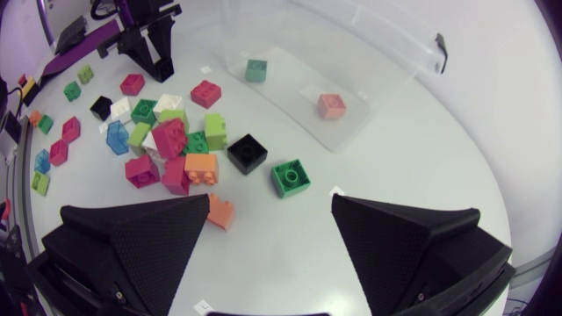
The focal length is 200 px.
Input: Is point [293, 19] farther from the camera than point [244, 179]?
[a] No [b] Yes
Output: [a] No
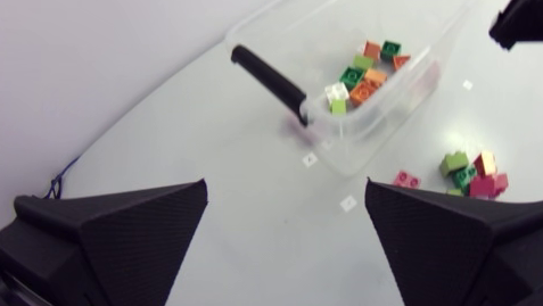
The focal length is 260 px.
Input: Is point [84, 39] farther from the camera than point [277, 65]?
[a] Yes [b] No
Output: [a] Yes
